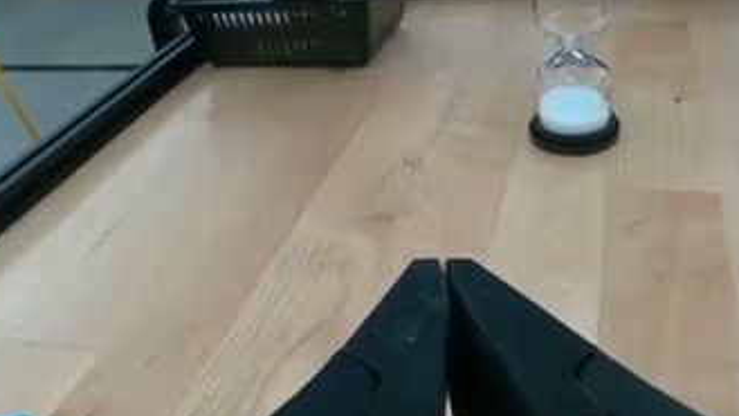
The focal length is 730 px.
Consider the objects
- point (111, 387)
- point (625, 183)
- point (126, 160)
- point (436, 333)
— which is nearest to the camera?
point (436, 333)

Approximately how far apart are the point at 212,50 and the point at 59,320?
0.271 m

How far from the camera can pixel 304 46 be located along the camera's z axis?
0.501m

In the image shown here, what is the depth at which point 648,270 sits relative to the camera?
0.287 meters

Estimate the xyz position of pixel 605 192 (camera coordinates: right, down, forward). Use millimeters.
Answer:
(109, -8, 336)

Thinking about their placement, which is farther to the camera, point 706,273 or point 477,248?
point 477,248

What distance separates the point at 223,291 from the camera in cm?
31.6

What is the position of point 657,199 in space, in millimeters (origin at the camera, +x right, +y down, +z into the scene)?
(128, -4, 325)

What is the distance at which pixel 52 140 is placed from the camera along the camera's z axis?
425mm

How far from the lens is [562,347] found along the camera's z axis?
77mm

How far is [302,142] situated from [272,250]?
4.04 inches

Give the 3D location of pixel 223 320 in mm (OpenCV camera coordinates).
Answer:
(-60, 45, 301)

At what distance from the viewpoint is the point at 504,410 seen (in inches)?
2.93

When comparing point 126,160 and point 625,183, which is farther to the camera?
point 126,160

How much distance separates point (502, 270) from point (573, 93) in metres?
0.115

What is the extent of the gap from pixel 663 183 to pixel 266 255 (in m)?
0.185

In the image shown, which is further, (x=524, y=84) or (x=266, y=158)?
(x=524, y=84)

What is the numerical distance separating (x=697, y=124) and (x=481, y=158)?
0.367ft

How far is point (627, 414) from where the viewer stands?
6.3 centimetres

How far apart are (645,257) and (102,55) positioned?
10.177ft

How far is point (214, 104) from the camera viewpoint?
481mm

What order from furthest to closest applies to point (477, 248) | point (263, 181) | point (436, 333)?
point (263, 181)
point (477, 248)
point (436, 333)

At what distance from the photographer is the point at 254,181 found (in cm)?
39.0
